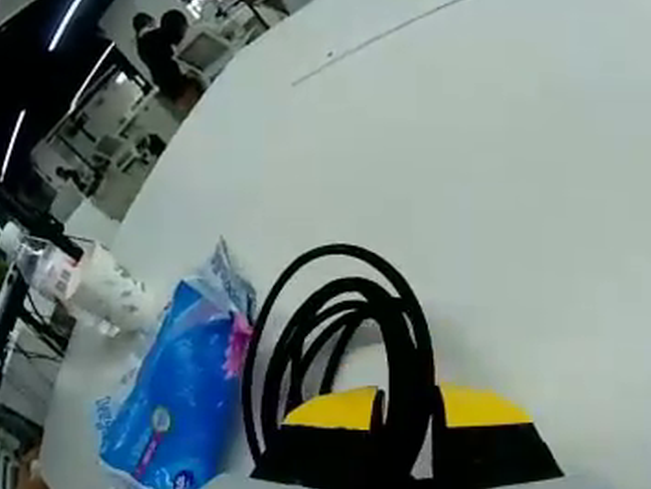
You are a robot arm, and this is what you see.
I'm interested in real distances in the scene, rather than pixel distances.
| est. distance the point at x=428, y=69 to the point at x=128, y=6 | 18 feet |
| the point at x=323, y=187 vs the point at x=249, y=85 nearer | the point at x=323, y=187 |
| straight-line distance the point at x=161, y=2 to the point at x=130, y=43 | 2 feet |
